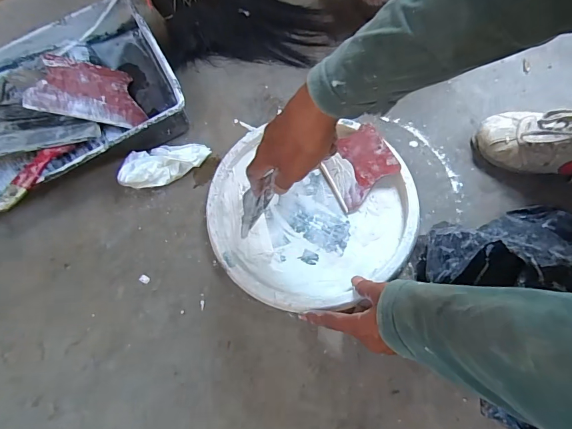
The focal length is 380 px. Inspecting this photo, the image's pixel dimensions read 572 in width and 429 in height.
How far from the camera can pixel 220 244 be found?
1.742 feet

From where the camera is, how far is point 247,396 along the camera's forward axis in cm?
47.6

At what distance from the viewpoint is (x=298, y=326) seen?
1.652ft

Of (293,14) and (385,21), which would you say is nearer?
(385,21)

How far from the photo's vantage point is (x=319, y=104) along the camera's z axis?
1.064 ft

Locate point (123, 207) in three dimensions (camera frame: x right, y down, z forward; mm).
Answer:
(-245, -11, 578)

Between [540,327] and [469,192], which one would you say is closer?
[540,327]

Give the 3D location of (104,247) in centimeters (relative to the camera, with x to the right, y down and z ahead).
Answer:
(-26.4, 4.8, 55.7)

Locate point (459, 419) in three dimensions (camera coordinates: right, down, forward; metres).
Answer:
(0.205, 0.242, 0.451)

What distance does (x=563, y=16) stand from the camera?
24.4 centimetres

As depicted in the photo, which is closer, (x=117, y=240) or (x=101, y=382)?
(x=101, y=382)

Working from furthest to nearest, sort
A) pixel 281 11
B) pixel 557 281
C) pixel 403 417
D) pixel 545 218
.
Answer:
1. pixel 281 11
2. pixel 545 218
3. pixel 403 417
4. pixel 557 281

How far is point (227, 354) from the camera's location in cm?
49.7

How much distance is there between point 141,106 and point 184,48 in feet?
0.433

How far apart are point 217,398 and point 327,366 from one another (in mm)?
142

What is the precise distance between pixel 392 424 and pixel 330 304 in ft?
0.512

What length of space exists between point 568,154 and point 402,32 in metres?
0.379

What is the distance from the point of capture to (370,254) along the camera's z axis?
0.533 metres

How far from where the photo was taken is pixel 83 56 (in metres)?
0.668

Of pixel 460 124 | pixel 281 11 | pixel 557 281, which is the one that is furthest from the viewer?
pixel 281 11

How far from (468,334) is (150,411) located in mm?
380

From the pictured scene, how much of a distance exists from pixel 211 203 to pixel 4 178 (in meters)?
0.315

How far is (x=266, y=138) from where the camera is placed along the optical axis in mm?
396
